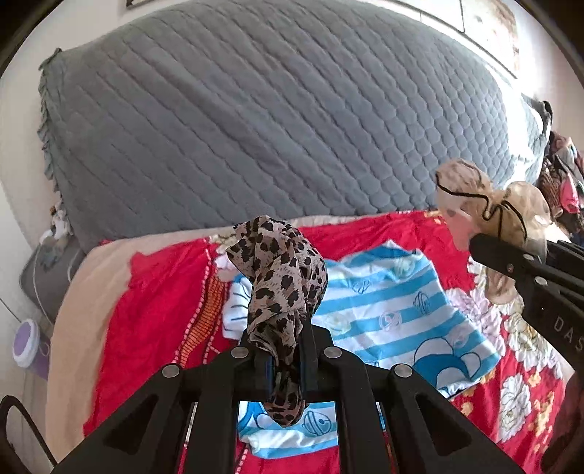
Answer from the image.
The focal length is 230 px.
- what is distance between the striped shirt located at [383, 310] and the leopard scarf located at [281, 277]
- 0.279 m
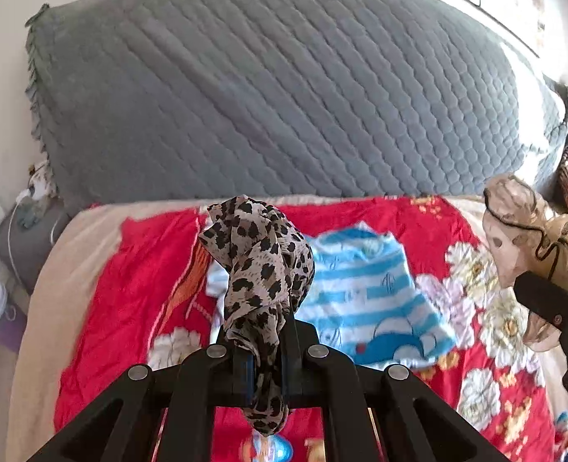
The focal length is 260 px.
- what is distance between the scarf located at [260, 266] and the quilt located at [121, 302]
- 0.374 m
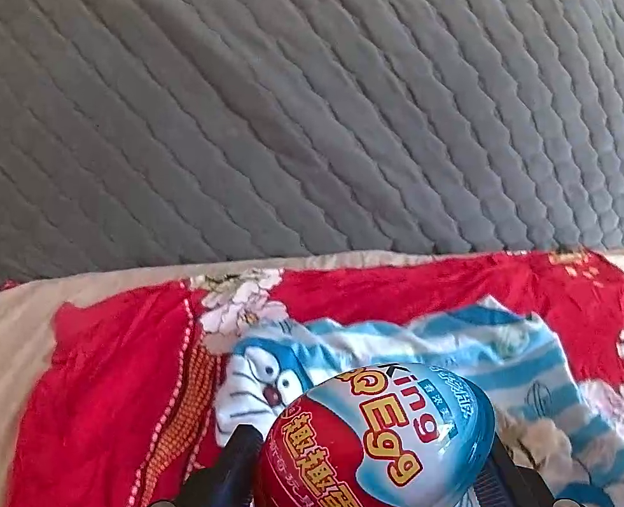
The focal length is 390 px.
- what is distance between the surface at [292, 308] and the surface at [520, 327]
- 0.242 m
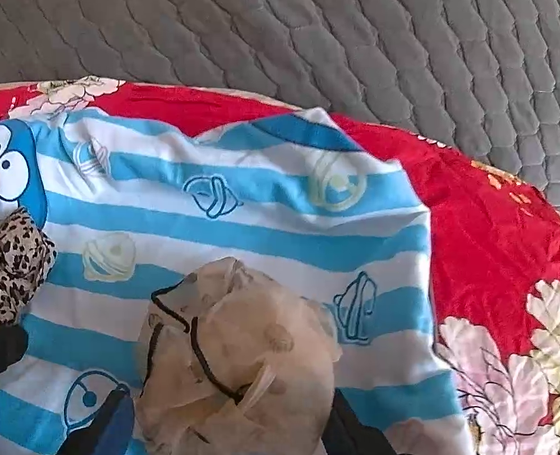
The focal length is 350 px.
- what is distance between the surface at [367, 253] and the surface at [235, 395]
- 0.119 m
